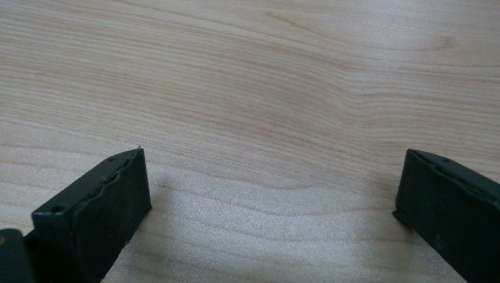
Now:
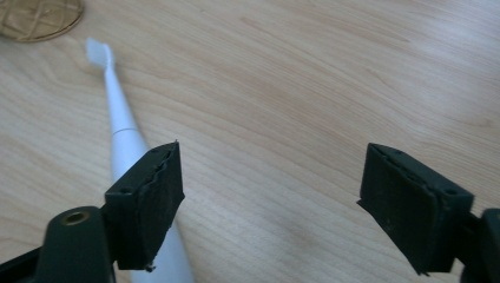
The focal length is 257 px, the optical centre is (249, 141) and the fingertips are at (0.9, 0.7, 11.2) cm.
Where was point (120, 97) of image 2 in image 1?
out of view
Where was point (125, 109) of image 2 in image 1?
out of view
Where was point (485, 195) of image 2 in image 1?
[470, 148]
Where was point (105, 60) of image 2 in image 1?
out of view
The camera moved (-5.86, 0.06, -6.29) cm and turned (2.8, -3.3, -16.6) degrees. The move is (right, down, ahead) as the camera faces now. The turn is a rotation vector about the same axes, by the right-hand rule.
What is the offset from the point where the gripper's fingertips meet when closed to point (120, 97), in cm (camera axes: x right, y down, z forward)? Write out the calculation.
Match in image 1: out of view, so can't triangulate
Depth by eye ≈ 16.0 cm
Right of the camera = (x − centre x) × depth / focal length = (120 − 249) × 16.0 / 257 = -8.0 cm
Down from the camera = (y − centre y) × depth / focal length = (97 − 141) × 16.0 / 257 = -2.7 cm
From the fingertips = (right, down, depth) − fingertips = (-8.0, -2.7, 16.0) − (0.9, 0.7, 11.2) = (-8.9, -3.4, 4.8) cm
Between the fingers? no
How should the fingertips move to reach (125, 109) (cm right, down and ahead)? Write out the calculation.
Match in image 1: out of view, so can't triangulate
Depth by eye ≈ 15.4 cm
Right of the camera = (x − centre x) × depth / focal length = (125 − 249) × 15.4 / 257 = -7.4 cm
Down from the camera = (y − centre y) × depth / focal length = (109 − 141) × 15.4 / 257 = -1.9 cm
From the fingertips = (right, down, depth) − fingertips = (-7.4, -1.9, 15.4) − (0.9, 0.7, 11.2) = (-8.3, -2.6, 4.2) cm
Between the fingers? no
